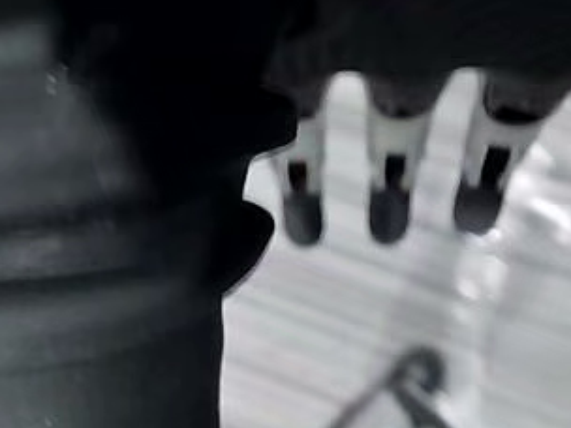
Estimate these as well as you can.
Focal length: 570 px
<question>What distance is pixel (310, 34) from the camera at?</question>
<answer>~0.078 m</answer>
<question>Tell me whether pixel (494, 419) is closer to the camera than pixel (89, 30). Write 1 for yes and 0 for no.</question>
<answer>0</answer>
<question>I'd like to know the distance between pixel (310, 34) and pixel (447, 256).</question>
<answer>~0.549 m</answer>
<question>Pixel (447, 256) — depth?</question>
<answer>~0.596 m</answer>
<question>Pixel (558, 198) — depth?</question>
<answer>~0.596 m</answer>
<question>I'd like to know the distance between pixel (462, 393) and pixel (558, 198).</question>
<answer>~0.229 m</answer>
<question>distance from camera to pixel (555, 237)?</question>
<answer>~0.584 m</answer>
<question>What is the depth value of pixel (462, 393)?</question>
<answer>~0.564 m</answer>
